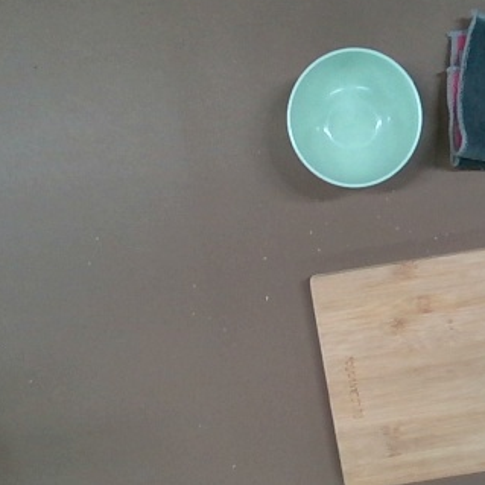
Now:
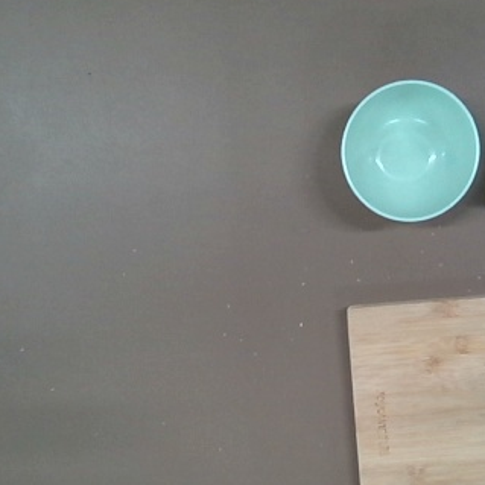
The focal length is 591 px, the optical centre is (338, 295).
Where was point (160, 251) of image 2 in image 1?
[122, 237]
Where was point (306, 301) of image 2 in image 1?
[269, 275]
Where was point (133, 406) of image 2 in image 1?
[110, 391]
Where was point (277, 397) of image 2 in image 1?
[250, 370]
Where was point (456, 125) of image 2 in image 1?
[398, 89]
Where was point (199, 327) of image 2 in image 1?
[168, 309]
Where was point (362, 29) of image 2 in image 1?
[300, 2]
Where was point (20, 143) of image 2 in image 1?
out of view
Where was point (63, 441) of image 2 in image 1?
[46, 431]
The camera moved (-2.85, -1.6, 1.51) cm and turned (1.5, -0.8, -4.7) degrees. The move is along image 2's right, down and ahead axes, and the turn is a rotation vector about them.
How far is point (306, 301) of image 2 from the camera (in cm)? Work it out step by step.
In image 1: (269, 275)
Lens distortion: small
Corrected for the turn = (269, 275) rotated by (-1.5, 0.8, 4.7) degrees = (279, 285)
Parallax in x = 279 - 306 = -27 px
Pixels from centre = 279 - 338 = -59 px
Depth = (focal length × move right - pixels from centre × move ahead) / parallax = (591 × (-2.85) - (-59) × 1.51) / (-27) = (-1684.35 - (-89.09)) / (-27) = -1595.26 / (-27) = 59.1 cm
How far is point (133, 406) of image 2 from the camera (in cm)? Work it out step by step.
In image 1: (110, 391)
Lens distortion: small
Corrected for the turn = (110, 391) rotated by (-1.5, 0.8, 4.7) degrees = (111, 388)
Parallax in x = 111 - 133 = -22 px
Pixels from centre = 111 - 338 = -227 px
Depth = (focal length × move right - pixels from centre × move ahead) / parallax = (591 × (-2.85) - (-227) × 1.51) / (-22) = (-1684.35 - (-342.77)) / (-22) = -1341.58 / (-22) = 61.0 cm
